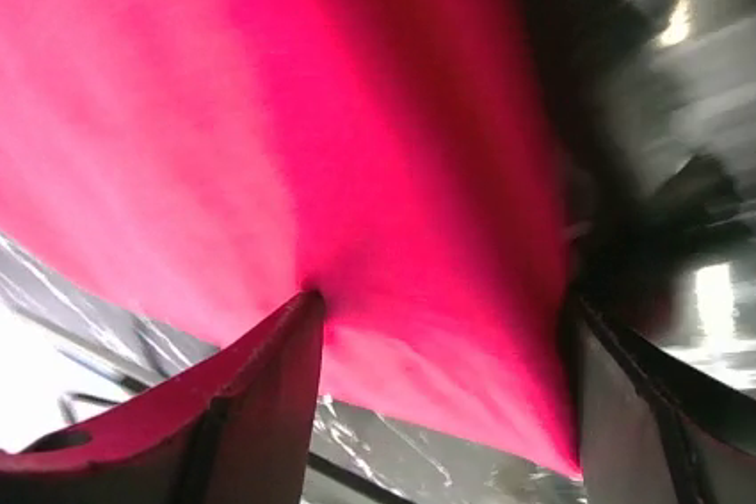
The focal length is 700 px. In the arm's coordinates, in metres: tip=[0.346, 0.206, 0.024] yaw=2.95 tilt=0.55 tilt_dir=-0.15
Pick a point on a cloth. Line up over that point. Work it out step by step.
Cloth: pixel (198, 31)
Going straight down, the gripper lands at: (440, 308)
Error right in the picture ≈ -0.037 m
Error up in the picture ≈ 0.063 m
Picture right, in the arm's axes = (cos(yaw), sin(yaw)) = (cos(2.95), sin(2.95)) = (-0.982, 0.190)
Picture up, in the arm's axes = (-sin(yaw), cos(yaw)) = (-0.190, -0.982)
Move = error right · picture right + error up · picture up = -0.037 · (-0.982, 0.190) + 0.063 · (-0.190, -0.982) = (0.024, -0.069) m
Goal = tip + move = (0.346, 0.206) + (0.024, -0.069) = (0.370, 0.137) m
Distance to move = √(0.024² + (-0.069)²) = 0.073 m
Already lined up (within 0.02 m)? 0.073 ≥ 0.02, so no
